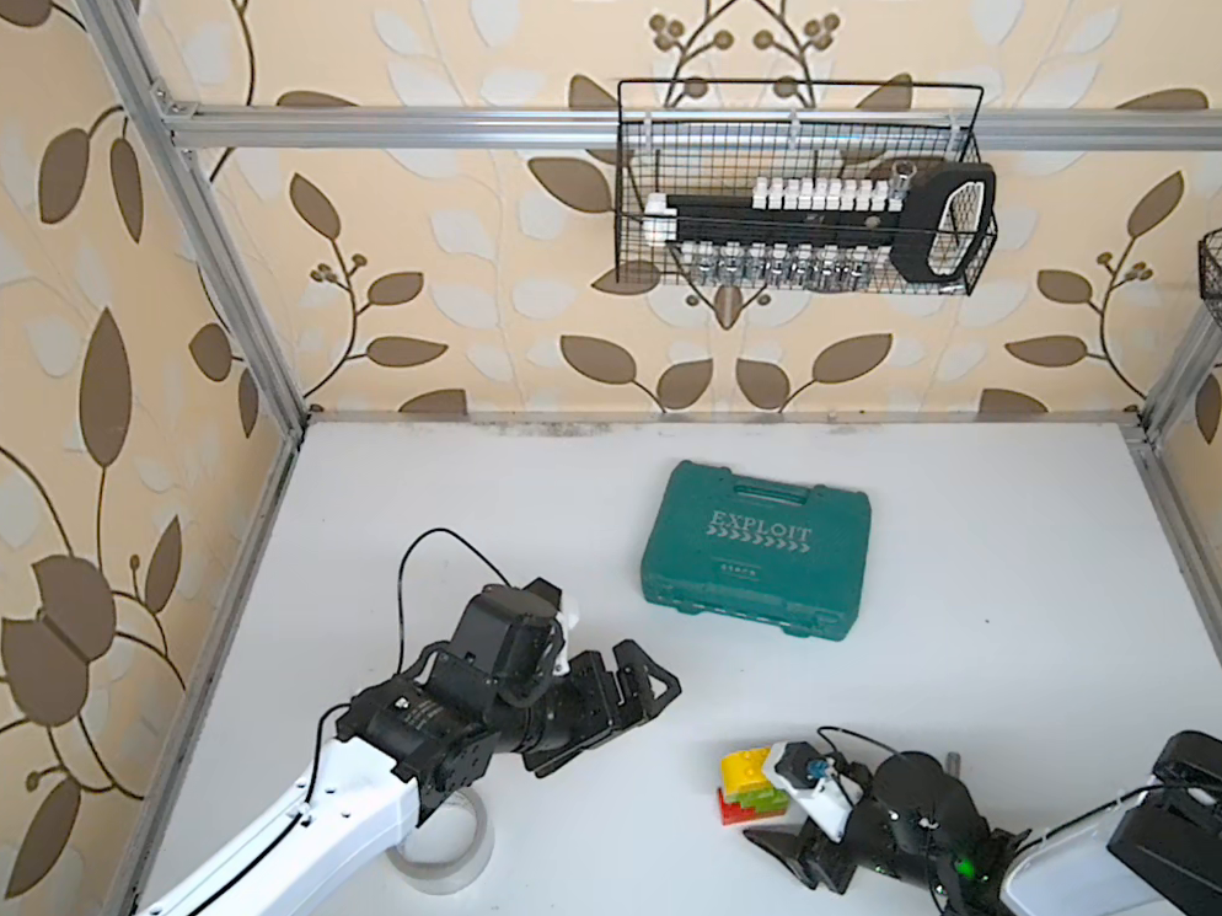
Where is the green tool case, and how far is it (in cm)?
(794, 557), 103.2 cm
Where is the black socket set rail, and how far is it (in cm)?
(932, 220), 85.2 cm
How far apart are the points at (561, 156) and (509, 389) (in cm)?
35.5
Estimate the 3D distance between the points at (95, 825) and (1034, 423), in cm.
117.8
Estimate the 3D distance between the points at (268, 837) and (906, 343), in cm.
94.8
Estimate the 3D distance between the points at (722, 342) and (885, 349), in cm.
21.3
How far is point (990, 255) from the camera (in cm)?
86.2
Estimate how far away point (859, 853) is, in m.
0.776
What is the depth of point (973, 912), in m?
0.686
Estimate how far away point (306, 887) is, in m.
0.483
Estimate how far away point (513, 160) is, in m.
0.979
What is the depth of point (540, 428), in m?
1.223
